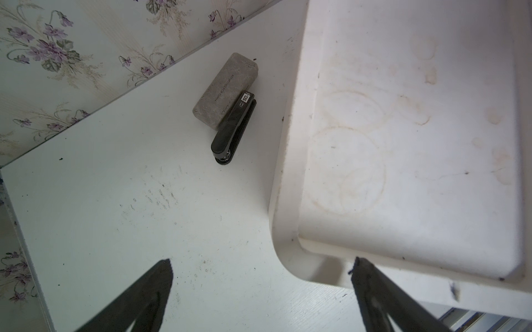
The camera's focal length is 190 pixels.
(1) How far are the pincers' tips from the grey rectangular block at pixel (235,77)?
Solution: approx. 37.8 centimeters
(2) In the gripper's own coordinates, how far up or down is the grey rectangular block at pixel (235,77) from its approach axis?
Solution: up by 6.2 centimeters
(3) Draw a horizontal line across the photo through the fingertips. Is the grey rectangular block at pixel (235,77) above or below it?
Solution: above
